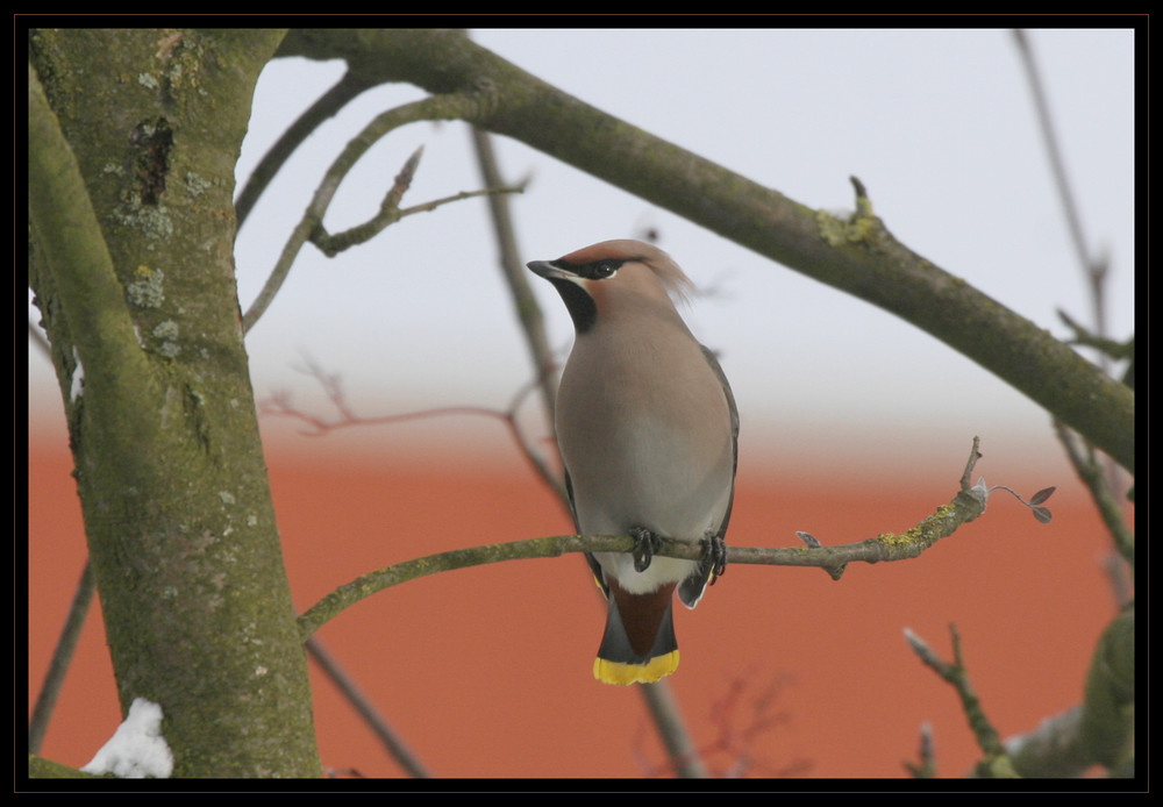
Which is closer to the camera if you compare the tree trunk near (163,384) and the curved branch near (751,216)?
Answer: the tree trunk
